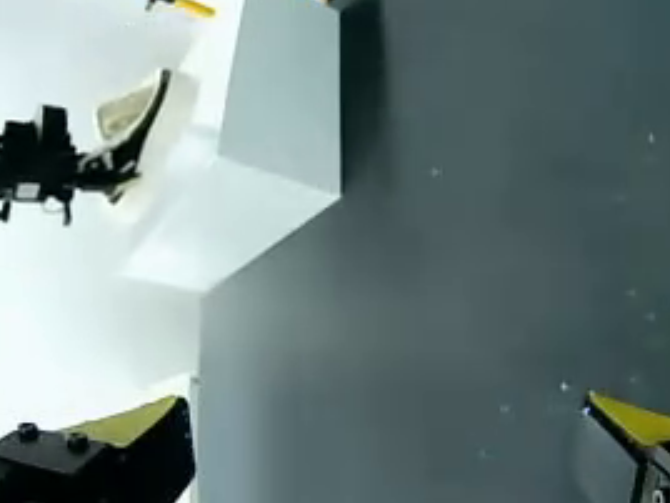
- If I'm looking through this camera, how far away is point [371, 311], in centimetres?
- Somewhere near 46.6 cm.
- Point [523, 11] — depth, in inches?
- Approximately 15.0 in.
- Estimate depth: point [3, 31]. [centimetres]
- Looks like 145.1 cm.
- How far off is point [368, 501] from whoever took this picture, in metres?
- It's roughly 0.413 m from the lens.
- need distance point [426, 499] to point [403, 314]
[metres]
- My estimate is 0.151 m.
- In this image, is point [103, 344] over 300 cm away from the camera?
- Nope
